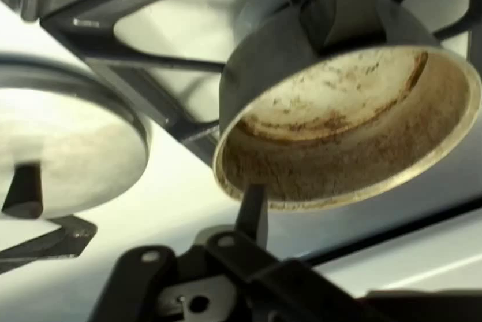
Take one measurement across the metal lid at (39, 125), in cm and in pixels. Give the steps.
Actual span: about 9.7 cm
Endpoints: (39, 66), (39, 217)
Span in pixels = 217 - 66 = 151 px
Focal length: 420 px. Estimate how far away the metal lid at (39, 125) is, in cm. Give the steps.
Depth = focal length * actual span / span in pixels = 420 * 9.7 / 151 = 27.0 cm
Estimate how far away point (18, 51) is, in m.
0.243
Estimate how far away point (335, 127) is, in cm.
33.7
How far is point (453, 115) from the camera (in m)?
0.268
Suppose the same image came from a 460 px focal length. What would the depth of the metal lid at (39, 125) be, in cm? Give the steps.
Depth = focal length * actual span / span in pixels = 460 * 9.7 / 151 = 29.5 cm
